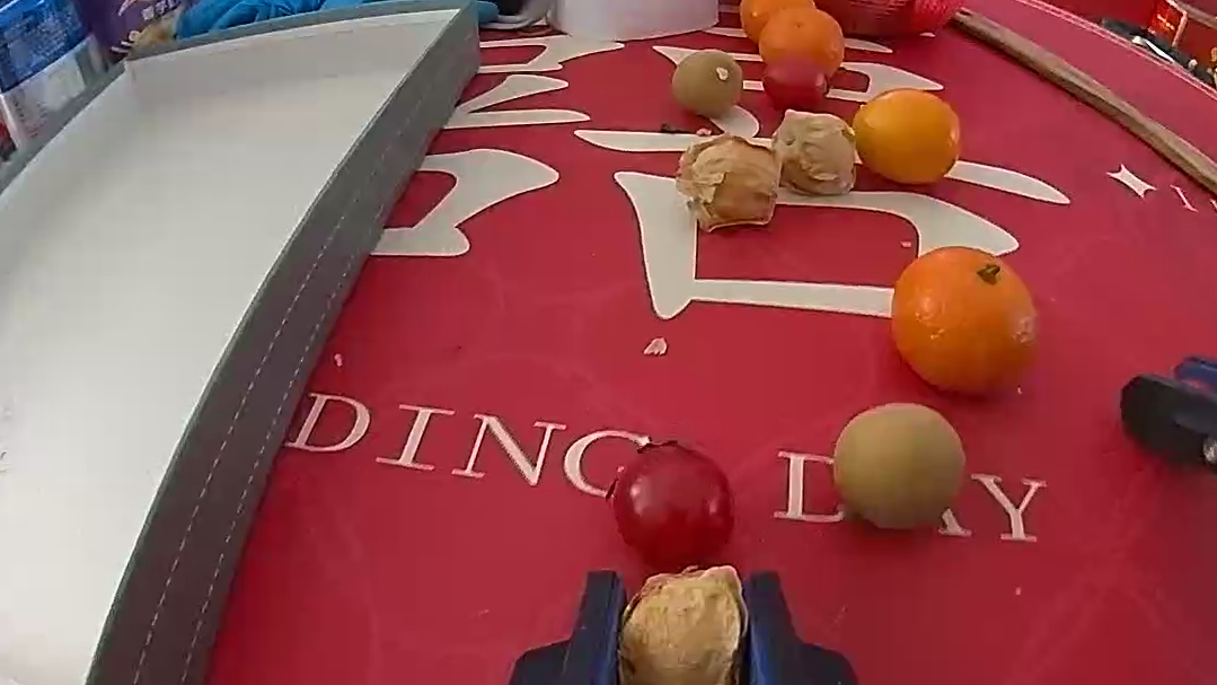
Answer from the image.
1. As a diptych made by cutting this image in two, which panel omits the green-brown round fruit at pixel [899, 457], left or right?
left
2. If a scanner read the photo column by column starting from the left, which would it reach first: the red tomato at pixel [673, 503] or the green-brown round fruit at pixel [899, 457]?
the red tomato
